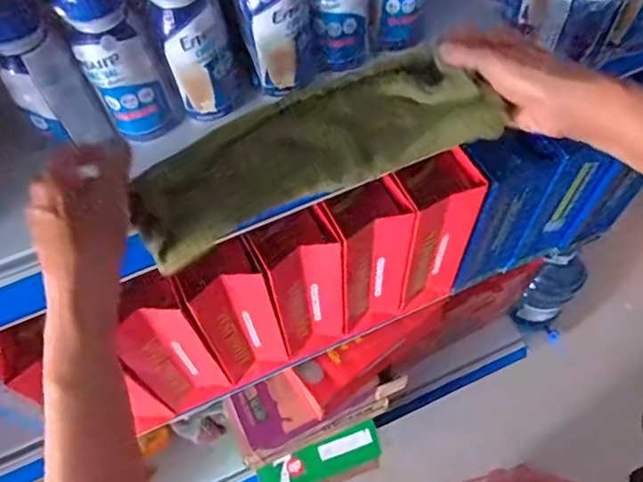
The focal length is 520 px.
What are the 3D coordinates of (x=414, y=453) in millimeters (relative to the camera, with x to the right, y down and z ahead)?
(255, 584, 1430)

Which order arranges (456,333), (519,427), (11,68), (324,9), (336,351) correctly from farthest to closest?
(519,427), (456,333), (336,351), (324,9), (11,68)

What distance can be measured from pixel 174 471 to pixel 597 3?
46.43 inches

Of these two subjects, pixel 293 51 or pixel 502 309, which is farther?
pixel 502 309

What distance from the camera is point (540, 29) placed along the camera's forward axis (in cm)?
46.0

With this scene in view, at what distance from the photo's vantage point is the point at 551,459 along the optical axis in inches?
54.07

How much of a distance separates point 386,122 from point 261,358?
1.266 ft

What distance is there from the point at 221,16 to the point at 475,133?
217 mm

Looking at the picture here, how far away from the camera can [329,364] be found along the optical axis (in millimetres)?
763

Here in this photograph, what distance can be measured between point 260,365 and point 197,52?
1.360 ft

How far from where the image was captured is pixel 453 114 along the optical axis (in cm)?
37.4

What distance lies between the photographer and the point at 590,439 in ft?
4.38

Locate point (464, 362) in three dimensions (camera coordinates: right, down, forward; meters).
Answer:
(0.320, 0.272, 1.169)

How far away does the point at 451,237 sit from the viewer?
0.61m

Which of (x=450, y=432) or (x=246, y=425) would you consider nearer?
(x=246, y=425)

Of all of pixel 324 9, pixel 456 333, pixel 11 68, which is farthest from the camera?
pixel 456 333

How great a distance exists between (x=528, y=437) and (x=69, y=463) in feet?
4.57

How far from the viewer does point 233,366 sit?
0.64 meters

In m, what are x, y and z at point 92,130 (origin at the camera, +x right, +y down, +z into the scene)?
(-0.185, -0.089, 0.422)

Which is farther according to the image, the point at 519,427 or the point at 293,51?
the point at 519,427

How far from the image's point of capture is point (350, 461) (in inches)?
38.99

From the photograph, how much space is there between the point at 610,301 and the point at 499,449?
1.612 ft

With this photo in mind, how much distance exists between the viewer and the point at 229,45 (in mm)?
429
